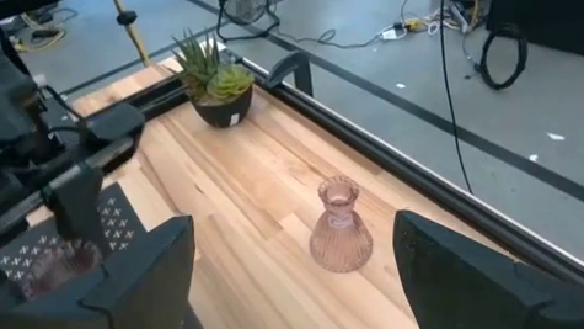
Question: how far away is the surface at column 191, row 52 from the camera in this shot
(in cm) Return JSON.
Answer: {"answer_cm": 59.7}

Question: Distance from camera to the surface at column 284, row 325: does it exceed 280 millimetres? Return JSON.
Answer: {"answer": true}

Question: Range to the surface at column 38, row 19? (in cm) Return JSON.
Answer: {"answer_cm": 347.3}

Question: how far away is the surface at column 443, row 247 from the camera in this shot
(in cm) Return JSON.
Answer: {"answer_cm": 8.6}

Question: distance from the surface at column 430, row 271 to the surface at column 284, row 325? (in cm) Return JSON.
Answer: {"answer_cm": 33.6}

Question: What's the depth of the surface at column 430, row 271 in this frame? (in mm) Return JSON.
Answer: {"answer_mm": 90}

